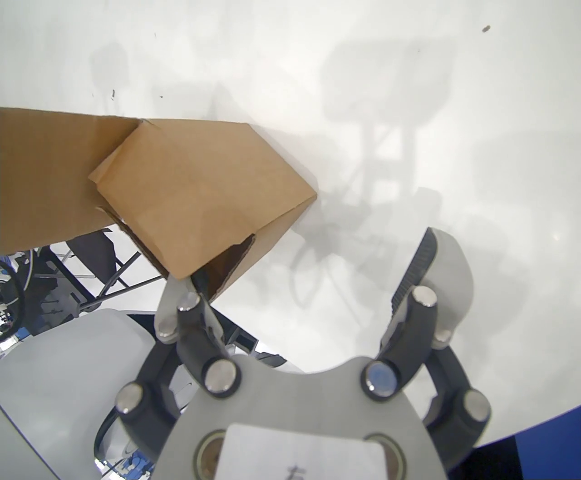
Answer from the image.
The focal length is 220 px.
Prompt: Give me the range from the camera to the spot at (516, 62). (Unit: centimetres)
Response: About 9.2 cm.

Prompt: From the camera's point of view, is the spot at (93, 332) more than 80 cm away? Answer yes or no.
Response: No.

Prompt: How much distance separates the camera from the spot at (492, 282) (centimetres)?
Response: About 13.5 cm.

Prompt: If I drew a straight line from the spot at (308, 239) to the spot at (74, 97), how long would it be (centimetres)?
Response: About 33.3 cm.

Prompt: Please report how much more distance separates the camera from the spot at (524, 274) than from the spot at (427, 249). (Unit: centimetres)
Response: About 3.5 cm.

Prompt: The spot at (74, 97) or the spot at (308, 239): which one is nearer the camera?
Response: The spot at (308, 239).

